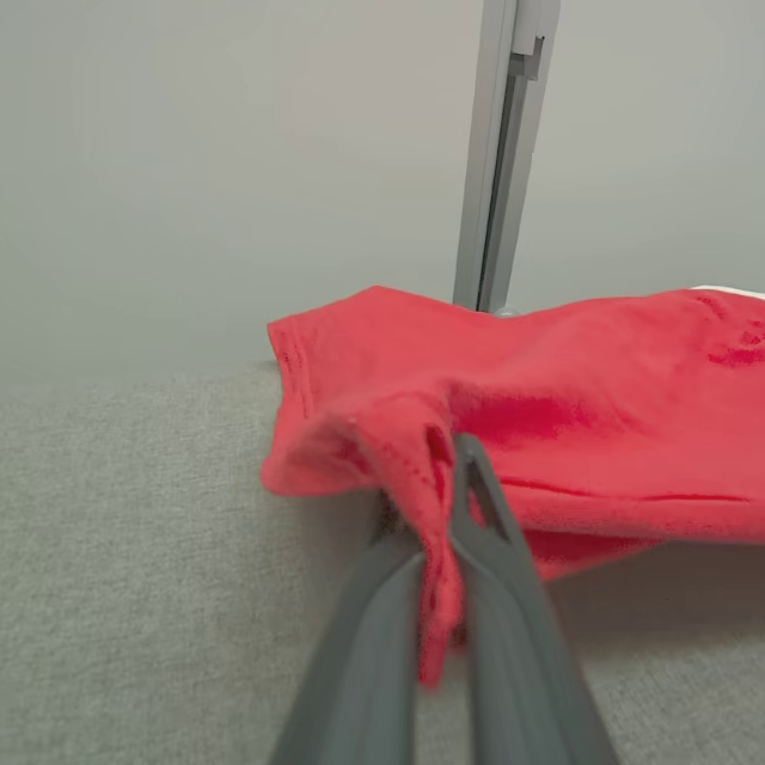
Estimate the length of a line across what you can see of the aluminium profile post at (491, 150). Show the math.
Physical span ≈ 6.2 cm
Edges: (468, 146), (531, 157)
Span in the image = sqrt((531 - 468)^2 + (157 - 146)^2) = 64 px
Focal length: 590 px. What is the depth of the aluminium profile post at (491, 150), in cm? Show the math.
Distance from the camera = focal length * physical span / span in the image = 590 * 6.2 / 64 = 57.2 cm
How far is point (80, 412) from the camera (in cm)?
25.3
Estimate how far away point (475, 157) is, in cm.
54.0
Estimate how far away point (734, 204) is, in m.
0.65
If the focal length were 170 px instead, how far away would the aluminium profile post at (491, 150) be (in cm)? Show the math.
Distance from the camera = focal length * physical span / span in the image = 170 * 6.2 / 64 = 16.5 cm
